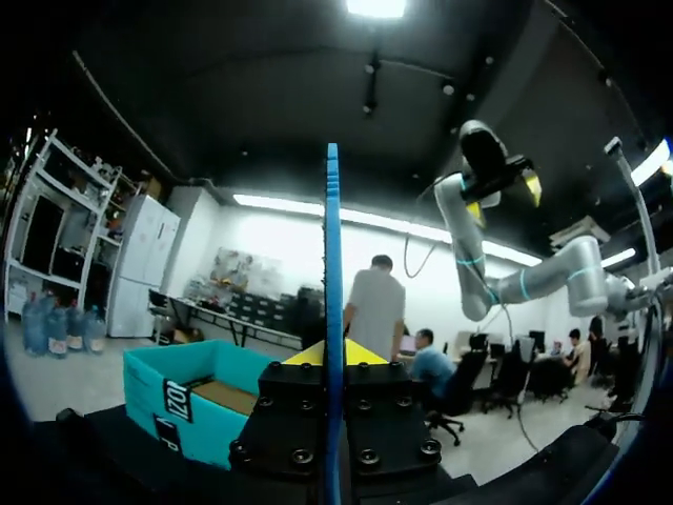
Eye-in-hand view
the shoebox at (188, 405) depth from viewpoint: 0.22 meters.
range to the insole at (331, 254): 0.10 meters.
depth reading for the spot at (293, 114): 2.29 meters.
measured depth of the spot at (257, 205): 3.29 meters.
